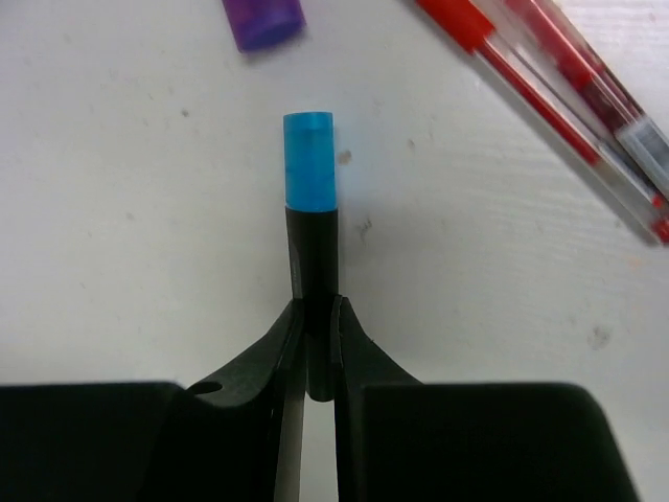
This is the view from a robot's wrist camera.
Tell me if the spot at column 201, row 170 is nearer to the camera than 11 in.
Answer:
yes
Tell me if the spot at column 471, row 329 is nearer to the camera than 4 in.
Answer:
no
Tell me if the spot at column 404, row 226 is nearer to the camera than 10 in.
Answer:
yes
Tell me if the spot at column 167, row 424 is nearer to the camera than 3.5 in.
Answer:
yes
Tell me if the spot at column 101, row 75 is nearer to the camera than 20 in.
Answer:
yes
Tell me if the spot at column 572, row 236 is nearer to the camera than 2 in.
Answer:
no
